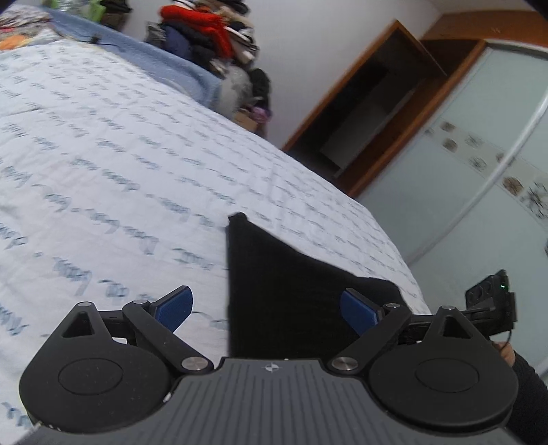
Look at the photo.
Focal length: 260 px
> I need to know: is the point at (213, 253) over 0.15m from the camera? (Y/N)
Y
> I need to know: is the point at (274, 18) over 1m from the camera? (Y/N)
Y
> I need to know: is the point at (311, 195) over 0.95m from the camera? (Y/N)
N
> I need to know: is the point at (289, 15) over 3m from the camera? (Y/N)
N
